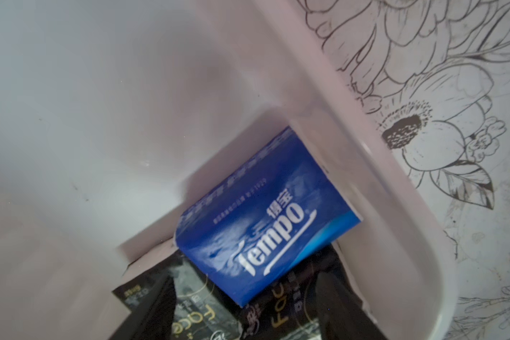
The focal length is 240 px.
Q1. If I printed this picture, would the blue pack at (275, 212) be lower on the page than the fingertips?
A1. No.

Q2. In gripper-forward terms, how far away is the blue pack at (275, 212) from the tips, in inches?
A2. About 0.9in.

